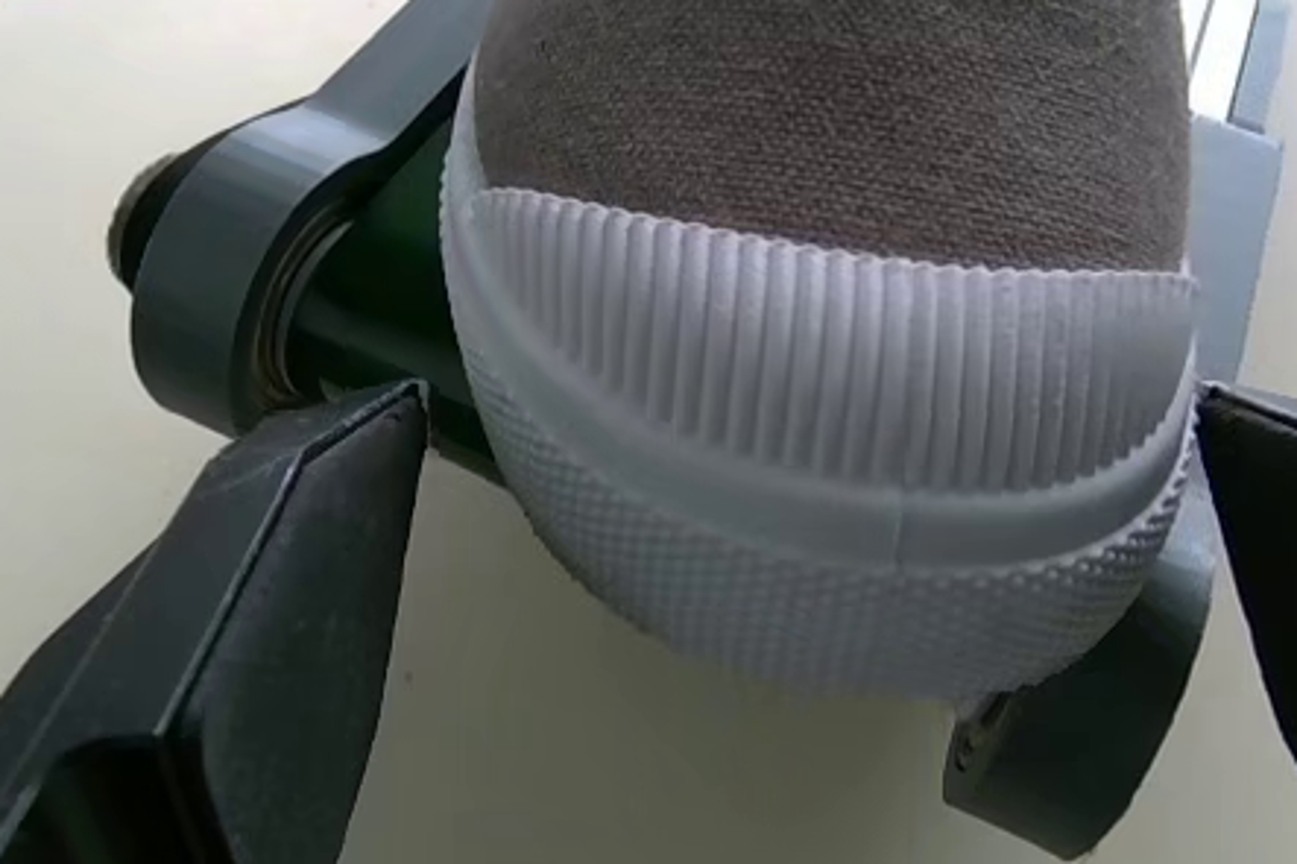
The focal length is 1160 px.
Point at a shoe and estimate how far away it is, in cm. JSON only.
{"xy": [815, 209], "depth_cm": 7.8}
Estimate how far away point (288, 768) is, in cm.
6.9
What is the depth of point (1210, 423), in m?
0.099
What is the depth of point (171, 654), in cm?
6.2
